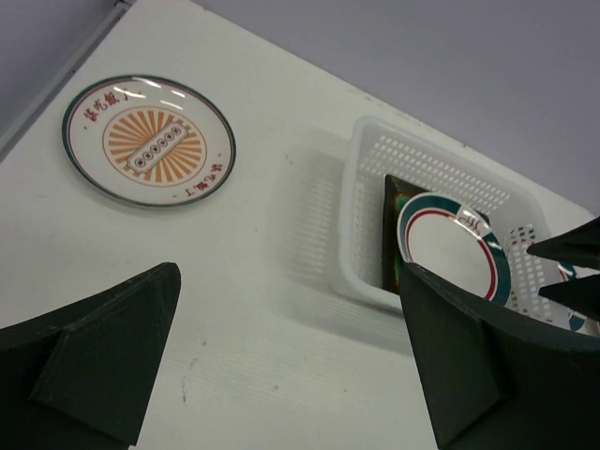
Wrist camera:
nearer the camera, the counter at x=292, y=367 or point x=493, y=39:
The counter at x=292, y=367
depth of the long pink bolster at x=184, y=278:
No long pink bolster visible
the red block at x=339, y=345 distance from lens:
Can't see any red block
